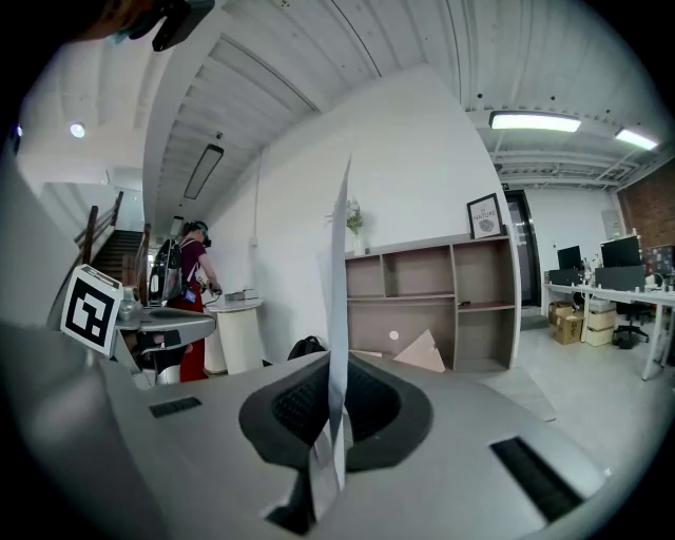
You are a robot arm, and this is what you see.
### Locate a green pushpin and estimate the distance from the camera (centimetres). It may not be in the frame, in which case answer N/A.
N/A

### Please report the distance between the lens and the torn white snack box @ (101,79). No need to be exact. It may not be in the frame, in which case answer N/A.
N/A

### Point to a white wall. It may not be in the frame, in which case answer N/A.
(422,179)

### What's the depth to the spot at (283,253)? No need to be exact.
124 cm.

